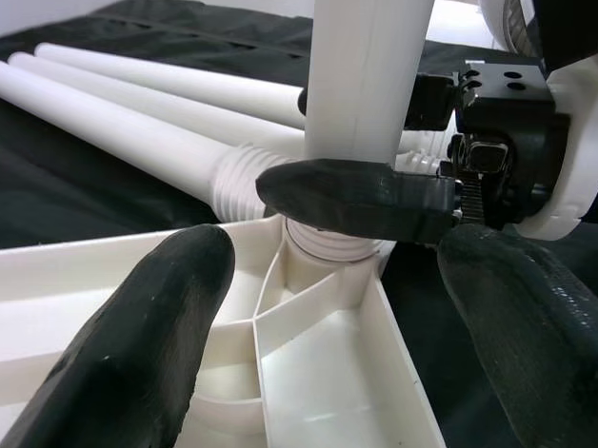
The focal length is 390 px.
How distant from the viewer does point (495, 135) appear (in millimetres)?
129

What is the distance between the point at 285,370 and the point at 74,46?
1.489 feet

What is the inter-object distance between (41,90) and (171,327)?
0.31 meters

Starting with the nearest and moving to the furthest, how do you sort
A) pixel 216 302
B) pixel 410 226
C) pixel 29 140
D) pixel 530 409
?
1. pixel 530 409
2. pixel 216 302
3. pixel 410 226
4. pixel 29 140

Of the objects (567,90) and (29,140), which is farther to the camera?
(29,140)

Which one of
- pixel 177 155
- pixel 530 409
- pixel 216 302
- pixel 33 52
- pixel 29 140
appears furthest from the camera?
pixel 33 52

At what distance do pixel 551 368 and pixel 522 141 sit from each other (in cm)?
8.9

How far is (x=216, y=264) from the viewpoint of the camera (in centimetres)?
9.0

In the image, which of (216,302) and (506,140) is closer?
(216,302)

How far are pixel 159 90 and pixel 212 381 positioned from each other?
0.823 ft

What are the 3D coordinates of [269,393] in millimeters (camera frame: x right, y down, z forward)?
(-11, 67, 154)

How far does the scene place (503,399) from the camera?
0.07 meters

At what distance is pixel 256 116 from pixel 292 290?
0.16m

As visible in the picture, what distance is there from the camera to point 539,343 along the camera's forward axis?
0.06 meters

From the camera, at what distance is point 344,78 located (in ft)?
0.39

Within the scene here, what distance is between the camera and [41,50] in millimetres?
365

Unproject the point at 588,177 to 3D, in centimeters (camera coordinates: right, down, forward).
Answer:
(8.9, -1.4, 11.7)

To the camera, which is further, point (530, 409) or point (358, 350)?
point (358, 350)

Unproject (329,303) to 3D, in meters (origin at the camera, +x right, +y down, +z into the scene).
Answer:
(0.014, 0.036, 0.176)

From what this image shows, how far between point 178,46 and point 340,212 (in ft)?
1.35

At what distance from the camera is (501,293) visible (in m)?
0.07

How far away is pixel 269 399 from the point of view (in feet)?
0.50

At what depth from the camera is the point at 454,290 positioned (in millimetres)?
92
